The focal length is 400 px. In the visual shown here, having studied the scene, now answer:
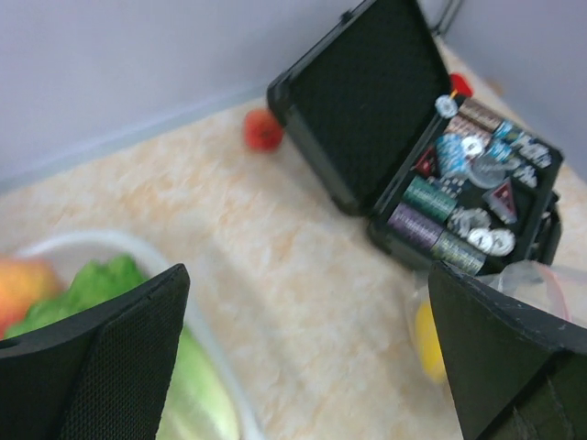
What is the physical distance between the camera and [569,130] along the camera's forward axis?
74.5cm

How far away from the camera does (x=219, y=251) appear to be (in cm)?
54.1

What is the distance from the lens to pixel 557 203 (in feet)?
2.161

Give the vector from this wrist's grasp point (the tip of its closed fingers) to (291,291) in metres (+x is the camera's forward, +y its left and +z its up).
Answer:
(0.379, 0.009, -0.076)

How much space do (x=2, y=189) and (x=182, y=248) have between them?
0.845ft

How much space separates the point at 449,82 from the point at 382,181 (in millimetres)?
243

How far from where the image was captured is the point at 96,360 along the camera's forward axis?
8.6 cm

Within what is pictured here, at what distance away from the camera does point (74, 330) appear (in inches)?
3.41

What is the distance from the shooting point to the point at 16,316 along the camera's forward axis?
0.314m

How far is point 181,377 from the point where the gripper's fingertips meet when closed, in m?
0.187

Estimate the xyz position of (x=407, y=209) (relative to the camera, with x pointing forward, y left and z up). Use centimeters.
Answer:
(53.2, -15.5, 1.4)

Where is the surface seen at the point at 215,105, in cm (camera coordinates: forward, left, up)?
(66.2, 12.8, 18.9)

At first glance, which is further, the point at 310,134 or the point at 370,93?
the point at 370,93

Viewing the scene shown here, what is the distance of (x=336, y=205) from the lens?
0.540m

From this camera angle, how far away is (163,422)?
267 mm

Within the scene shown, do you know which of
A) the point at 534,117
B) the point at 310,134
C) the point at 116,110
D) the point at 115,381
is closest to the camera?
the point at 115,381

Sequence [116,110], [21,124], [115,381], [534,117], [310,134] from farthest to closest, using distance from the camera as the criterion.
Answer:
1. [534,117]
2. [116,110]
3. [21,124]
4. [310,134]
5. [115,381]

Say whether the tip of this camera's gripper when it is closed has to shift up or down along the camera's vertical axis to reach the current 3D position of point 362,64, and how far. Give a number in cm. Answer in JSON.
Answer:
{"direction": "up", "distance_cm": 23.5}

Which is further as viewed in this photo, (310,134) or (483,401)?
(310,134)

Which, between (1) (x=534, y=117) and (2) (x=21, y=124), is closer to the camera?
(2) (x=21, y=124)

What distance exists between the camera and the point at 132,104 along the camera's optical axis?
22.87 inches

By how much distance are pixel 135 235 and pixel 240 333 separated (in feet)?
0.633

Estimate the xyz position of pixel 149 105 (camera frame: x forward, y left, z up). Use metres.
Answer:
(0.600, 0.215, 0.170)

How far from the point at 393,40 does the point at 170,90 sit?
341 mm

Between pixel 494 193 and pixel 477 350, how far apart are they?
0.540 meters

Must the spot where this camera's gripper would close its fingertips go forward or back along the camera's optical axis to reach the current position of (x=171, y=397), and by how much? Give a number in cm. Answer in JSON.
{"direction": "forward", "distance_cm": 12.6}

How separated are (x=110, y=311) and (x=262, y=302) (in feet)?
1.397
